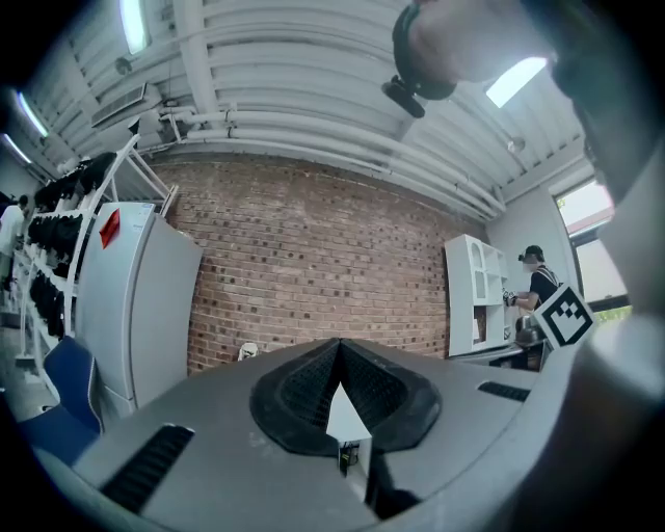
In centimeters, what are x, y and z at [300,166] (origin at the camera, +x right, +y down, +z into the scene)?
(-32.8, -90.2, 130.6)

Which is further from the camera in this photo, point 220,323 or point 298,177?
point 298,177

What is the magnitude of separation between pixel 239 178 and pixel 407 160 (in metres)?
1.561

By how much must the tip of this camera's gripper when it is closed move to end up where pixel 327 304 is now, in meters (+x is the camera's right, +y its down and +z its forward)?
(-0.065, 0.234, 0.954)

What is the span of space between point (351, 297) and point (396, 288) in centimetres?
39.7

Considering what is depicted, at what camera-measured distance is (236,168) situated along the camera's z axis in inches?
45.18

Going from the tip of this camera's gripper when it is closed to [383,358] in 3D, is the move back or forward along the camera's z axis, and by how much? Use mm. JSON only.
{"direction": "back", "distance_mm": 32}

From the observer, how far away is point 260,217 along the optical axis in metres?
1.095

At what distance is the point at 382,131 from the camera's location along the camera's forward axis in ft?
4.155

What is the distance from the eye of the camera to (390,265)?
1.265 meters

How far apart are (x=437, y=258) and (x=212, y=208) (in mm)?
2090

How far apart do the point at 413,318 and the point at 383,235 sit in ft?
2.467

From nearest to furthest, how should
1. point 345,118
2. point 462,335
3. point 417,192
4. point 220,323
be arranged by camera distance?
point 220,323, point 462,335, point 345,118, point 417,192

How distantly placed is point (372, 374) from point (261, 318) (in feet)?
3.427

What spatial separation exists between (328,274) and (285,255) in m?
0.341

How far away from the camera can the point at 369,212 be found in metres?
1.349

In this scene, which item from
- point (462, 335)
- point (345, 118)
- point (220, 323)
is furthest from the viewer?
point (345, 118)

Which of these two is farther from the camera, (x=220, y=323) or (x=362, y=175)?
(x=362, y=175)

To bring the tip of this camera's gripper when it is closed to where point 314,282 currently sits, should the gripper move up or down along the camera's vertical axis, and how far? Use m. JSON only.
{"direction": "down", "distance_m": 0.076}

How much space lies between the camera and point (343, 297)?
1.104 metres

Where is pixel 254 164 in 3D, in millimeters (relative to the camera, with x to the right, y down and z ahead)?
(-749, -905, 1199)

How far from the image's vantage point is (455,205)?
67.66 inches

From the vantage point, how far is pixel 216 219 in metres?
1.007

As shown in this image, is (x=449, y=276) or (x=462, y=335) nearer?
(x=462, y=335)

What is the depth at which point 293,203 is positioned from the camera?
1.193 meters

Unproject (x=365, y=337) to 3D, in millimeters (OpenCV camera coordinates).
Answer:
(211, 535, 1068)

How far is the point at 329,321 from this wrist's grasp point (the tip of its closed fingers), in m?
0.992
